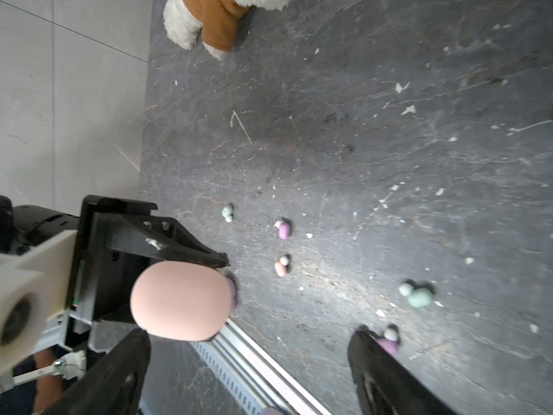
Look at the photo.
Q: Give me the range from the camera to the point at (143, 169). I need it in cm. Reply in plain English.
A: The camera sees the point at (143, 169) at a depth of 59.4 cm.
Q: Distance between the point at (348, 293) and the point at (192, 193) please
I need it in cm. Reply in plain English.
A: The vector from the point at (348, 293) to the point at (192, 193) has a length of 34.0 cm.
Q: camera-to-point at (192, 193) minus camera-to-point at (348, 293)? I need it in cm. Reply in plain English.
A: In this image, the point at (192, 193) is behind the point at (348, 293) by roughly 17.5 cm.
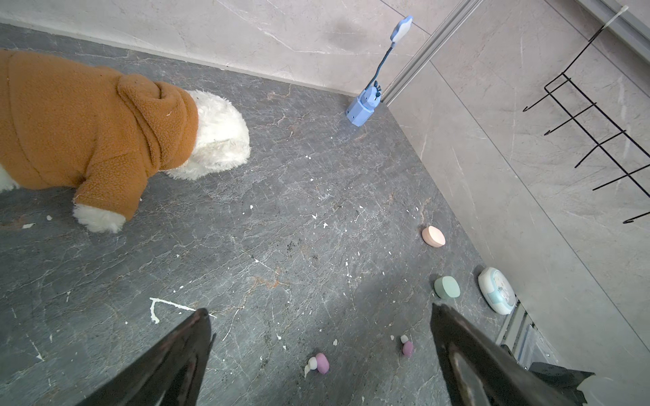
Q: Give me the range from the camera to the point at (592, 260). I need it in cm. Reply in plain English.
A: The camera sees the point at (592, 260) at a depth of 54.8 cm.
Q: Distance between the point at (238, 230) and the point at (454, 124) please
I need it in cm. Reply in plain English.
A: The vector from the point at (238, 230) to the point at (454, 124) has a length of 72.9 cm.
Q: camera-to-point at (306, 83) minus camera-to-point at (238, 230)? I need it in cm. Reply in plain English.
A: In this image, the point at (306, 83) is behind the point at (238, 230) by roughly 30.1 cm.
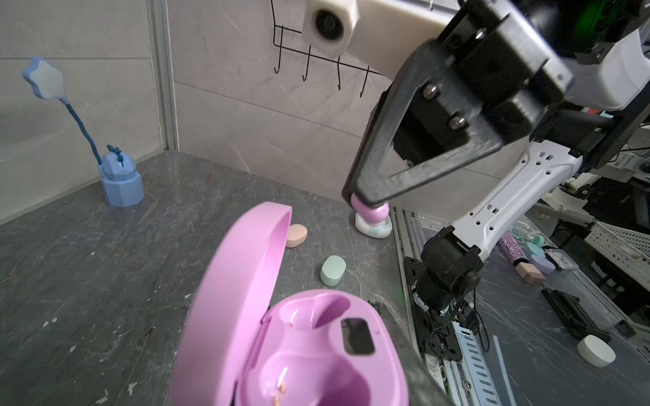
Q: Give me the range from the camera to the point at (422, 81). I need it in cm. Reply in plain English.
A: The camera sees the point at (422, 81) at a depth of 11.9 cm.
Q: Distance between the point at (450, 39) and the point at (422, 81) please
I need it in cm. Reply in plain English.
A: The vector from the point at (450, 39) to the point at (422, 81) has a length of 2.8 cm.
